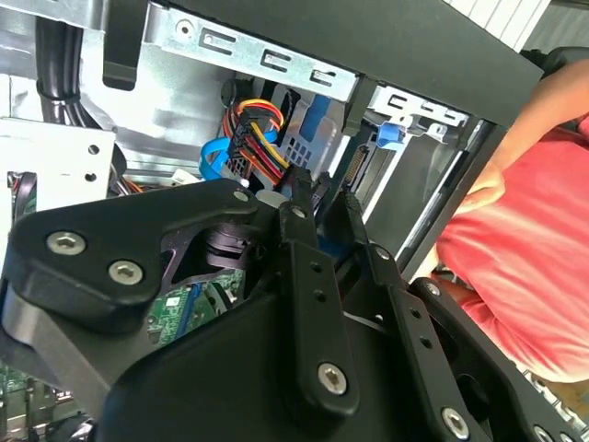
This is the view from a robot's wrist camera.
[request] Let me know the depth of pixel (551,408).
[reply] I'd say 8.5 cm.
[request] Pixel (511,53) is how far from the camera?
[reply] Its depth is about 18.6 cm.
[request] What's the distance from my viewpoint to pixel (357,16)?
[reply] It's 13.0 cm away.
